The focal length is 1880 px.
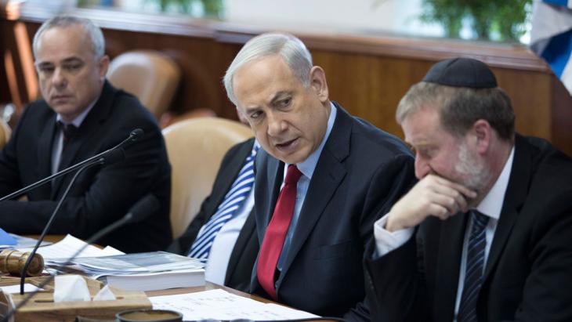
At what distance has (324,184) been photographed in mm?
5484

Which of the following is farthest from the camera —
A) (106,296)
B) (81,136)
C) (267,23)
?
(267,23)

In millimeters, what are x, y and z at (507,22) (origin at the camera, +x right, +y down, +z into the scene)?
(1210, -758, 10258)

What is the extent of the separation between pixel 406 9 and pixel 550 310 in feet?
34.1

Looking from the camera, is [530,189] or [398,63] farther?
[398,63]

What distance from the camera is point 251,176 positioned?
675 cm

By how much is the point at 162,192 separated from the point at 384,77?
237cm

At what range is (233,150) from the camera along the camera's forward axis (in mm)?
7109

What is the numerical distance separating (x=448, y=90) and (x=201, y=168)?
363 centimetres

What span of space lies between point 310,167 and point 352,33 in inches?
220

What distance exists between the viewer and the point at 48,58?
26.0 ft

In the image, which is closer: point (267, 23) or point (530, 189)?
point (530, 189)

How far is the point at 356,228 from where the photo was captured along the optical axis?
5340 millimetres

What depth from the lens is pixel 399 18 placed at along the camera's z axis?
14.5 metres

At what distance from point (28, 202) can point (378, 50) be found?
315 centimetres

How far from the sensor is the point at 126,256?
569cm

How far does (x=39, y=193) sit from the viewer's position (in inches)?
313

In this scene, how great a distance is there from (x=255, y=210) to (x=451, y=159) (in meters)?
1.62

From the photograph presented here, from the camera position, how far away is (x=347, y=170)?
18.0 ft

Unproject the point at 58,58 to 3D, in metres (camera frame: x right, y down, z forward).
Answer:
(-0.96, -0.43, 7.90)

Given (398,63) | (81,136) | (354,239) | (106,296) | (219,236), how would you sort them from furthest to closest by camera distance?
(398,63) > (81,136) > (219,236) > (354,239) > (106,296)

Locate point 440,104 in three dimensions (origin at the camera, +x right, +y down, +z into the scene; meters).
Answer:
(0.37, -0.13, 4.47)

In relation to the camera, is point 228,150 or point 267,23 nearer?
point 228,150
